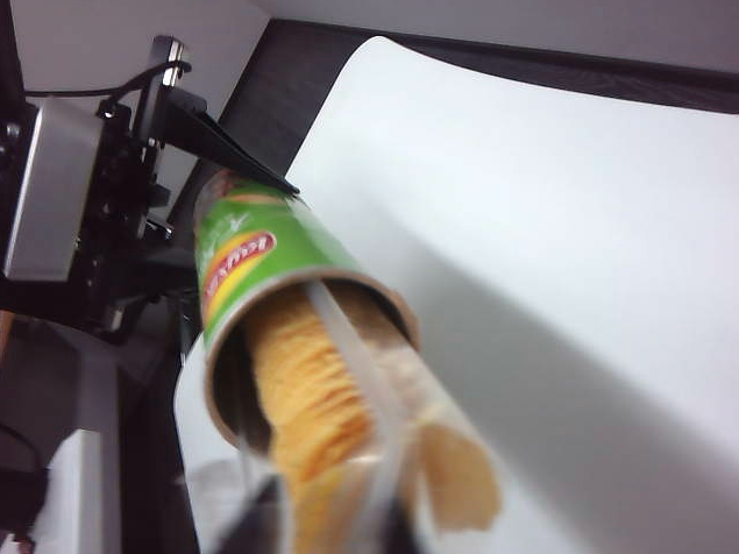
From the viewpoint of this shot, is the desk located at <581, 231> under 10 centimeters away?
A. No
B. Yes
A
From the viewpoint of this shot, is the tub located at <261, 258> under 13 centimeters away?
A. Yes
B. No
B
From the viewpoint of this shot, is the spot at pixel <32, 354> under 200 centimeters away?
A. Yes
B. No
B
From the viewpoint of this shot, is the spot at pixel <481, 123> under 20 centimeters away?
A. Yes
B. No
B
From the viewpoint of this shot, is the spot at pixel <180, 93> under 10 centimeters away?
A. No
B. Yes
A
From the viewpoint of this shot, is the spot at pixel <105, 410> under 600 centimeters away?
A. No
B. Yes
B
